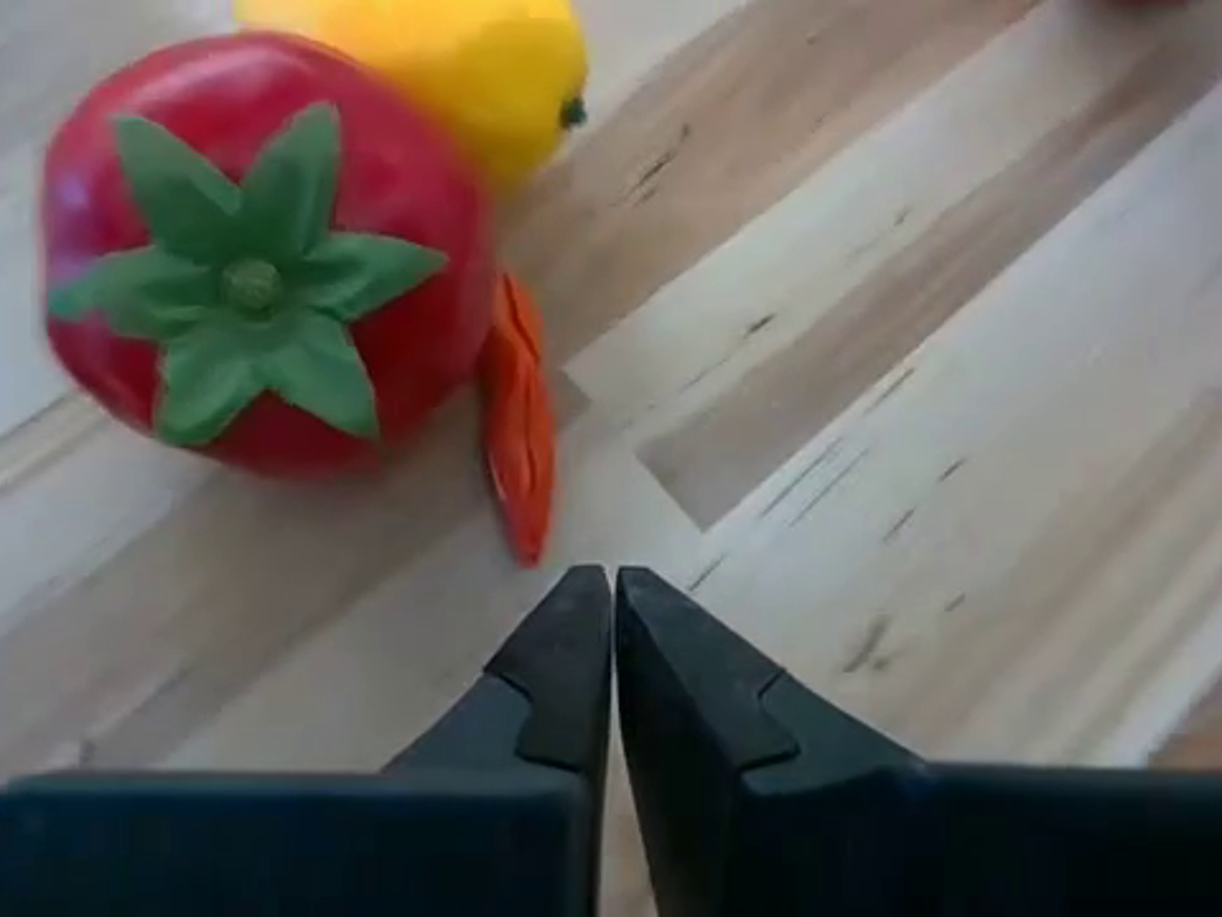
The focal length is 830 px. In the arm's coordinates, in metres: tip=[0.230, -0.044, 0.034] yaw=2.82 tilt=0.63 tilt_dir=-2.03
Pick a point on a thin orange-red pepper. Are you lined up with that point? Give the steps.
Thin orange-red pepper: at (518, 441)
Going straight down, the gripper lands at: (573, 634)
Error right in the image ≈ -0.011 m
Error up in the image ≈ 0.035 m
Image right, in the arm's axes = (cos(yaw), sin(yaw)) = (cos(2.82), sin(2.82)) = (-0.949, 0.316)
Image up, in the arm's axes = (-sin(yaw), cos(yaw)) = (-0.316, -0.949)
Move = error right × image right + error up × image up = -0.011 × (-0.949, 0.316) + 0.035 × (-0.316, -0.949) = (-0.001, -0.037) m
New position = tip + move = (0.230, -0.044) + (-0.001, -0.037) = (0.229, -0.081) m
Distance to move = √((-0.001)² + (-0.037)²) = 0.037 m
Lined up (within 0.02 m)? 0.037 ≥ 0.02, so no
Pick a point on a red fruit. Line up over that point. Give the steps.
Red fruit: at (207, 327)
Going straight down, the gripper lands at: (573, 634)
Error right in the image ≈ -0.052 m
Error up in the image ≈ 0.034 m
Image right, in the arm's axes = (cos(yaw), sin(yaw)) = (cos(2.82), sin(2.82)) = (-0.949, 0.316)
Image up, in the arm's axes = (-sin(yaw), cos(yaw)) = (-0.316, -0.949)
Move = error right × image right + error up × image up = -0.052 × (-0.949, 0.316) + 0.034 × (-0.316, -0.949) = (0.039, -0.049) m
New position = tip + move = (0.230, -0.044) + (0.039, -0.049) = (0.269, -0.093) m
Distance to move = √(0.039² + (-0.049)²) = 0.063 m
Lined up before the move (within 0.02 m)? 0.063 ≥ 0.02, so no
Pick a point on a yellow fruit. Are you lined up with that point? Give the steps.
Yellow fruit: at (482, 59)
Going straight down, the gripper lands at: (573, 634)
Error right in the image ≈ -0.019 m
Error up in the image ≈ 0.091 m
Image right, in the arm's axes = (cos(yaw), sin(yaw)) = (cos(2.82), sin(2.82)) = (-0.949, 0.316)
Image up, in the arm's axes = (-sin(yaw), cos(yaw)) = (-0.316, -0.949)
Move = error right × image right + error up × image up = -0.019 × (-0.949, 0.316) + 0.091 × (-0.316, -0.949) = (-0.011, -0.092) m
New position = tip + move = (0.230, -0.044) + (-0.011, -0.092) = (0.219, -0.136) m
Distance to move = √((-0.011)² + (-0.092)²) = 0.093 m
Lined up (within 0.02 m)? 0.093 ≥ 0.02, so no
